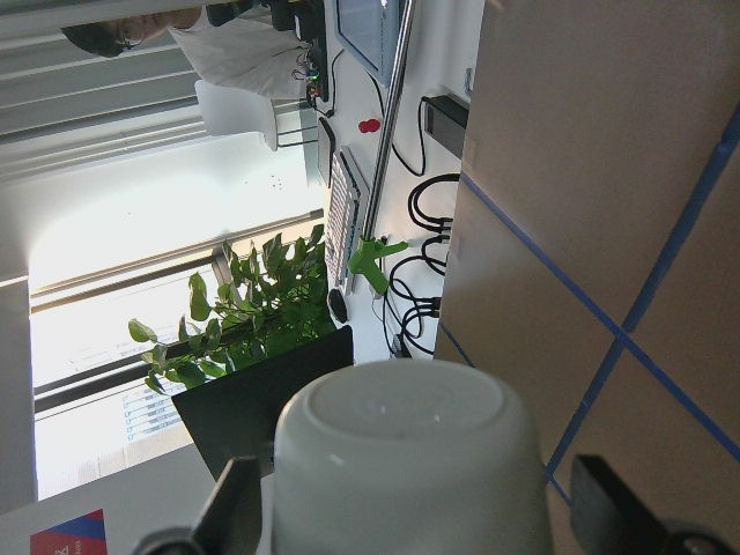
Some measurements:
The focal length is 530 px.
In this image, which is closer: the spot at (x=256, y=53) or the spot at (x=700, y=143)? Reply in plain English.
The spot at (x=700, y=143), I think.
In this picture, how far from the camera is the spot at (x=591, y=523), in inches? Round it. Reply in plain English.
Maybe 5 inches.
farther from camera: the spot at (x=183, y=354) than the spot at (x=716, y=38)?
yes
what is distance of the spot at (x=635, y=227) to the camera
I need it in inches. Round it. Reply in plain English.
Maybe 15 inches.
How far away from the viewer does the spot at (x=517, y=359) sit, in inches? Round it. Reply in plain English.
Approximately 23 inches.
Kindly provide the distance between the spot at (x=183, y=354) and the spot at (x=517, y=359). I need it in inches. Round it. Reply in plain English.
They're about 100 inches apart.
